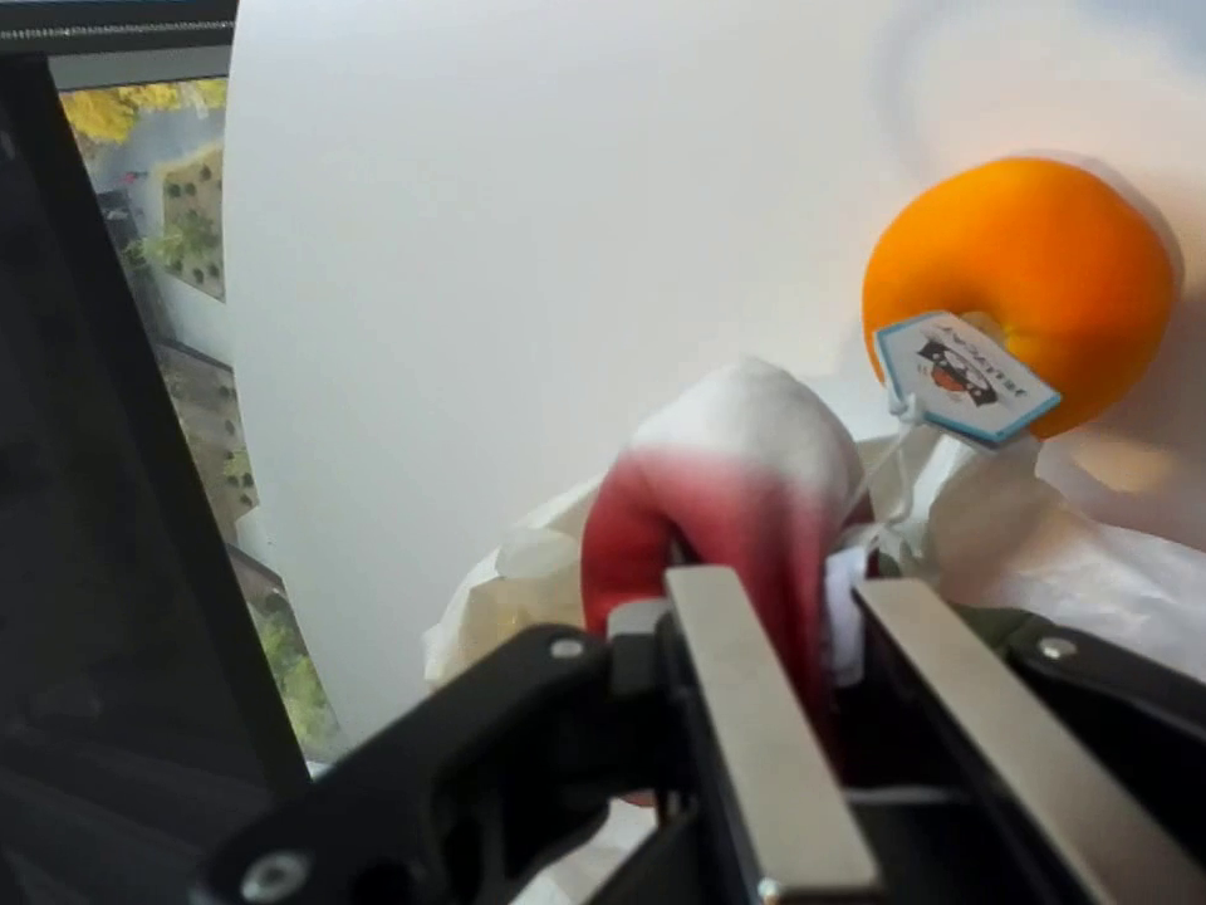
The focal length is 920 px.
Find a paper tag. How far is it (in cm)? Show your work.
Location: (949, 366)
Opposite edges: (890, 326), (1022, 430)
Apparent span = sqrt((1022 - 890)**2 + (430 - 326)**2) = 168 px
Actual span ~ 4.0 cm
Depth = focal length * actual span / apparent span = 920 * 4.0 / 168 = 21.9 cm
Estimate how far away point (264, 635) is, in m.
1.219
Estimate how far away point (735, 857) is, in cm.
8.0
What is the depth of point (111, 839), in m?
1.127
